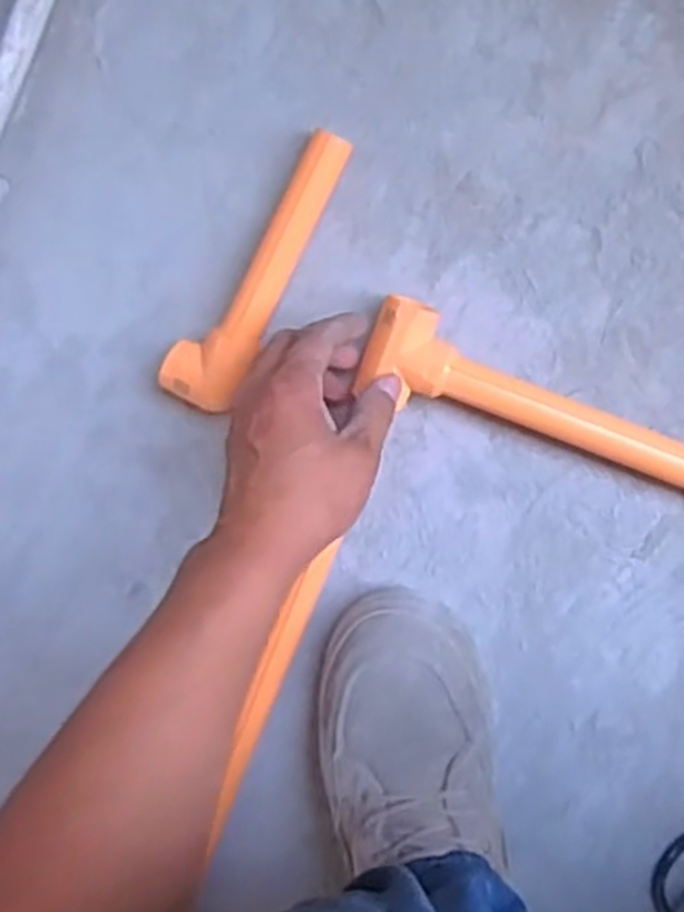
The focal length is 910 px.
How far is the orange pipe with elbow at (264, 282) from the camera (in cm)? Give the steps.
Edges: (323, 131), (187, 404)
Real size: about 19.2 cm
Size in pixels = sqrt((323 - 187)^2 + (404 - 131)^2) = 305 px
Depth = focal length * real size / size in pixels = 910 * 19.2 / 305 = 57.3 cm
